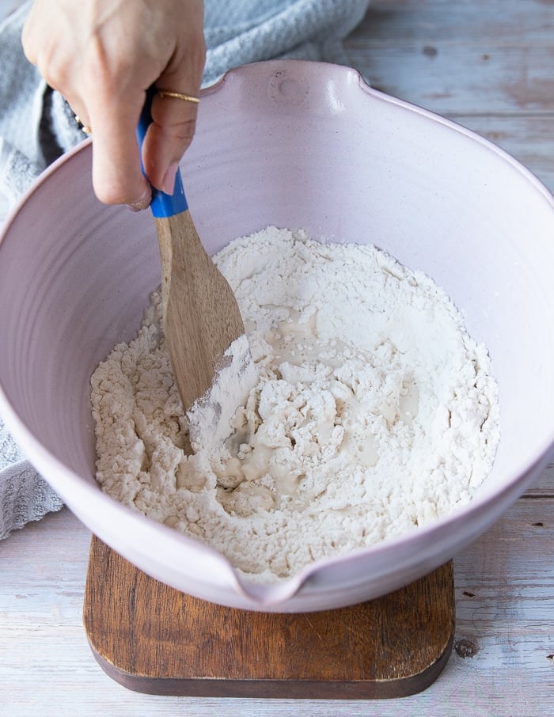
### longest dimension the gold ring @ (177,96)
approx. 1.8cm

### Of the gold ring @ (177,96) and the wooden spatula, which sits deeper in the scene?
the wooden spatula

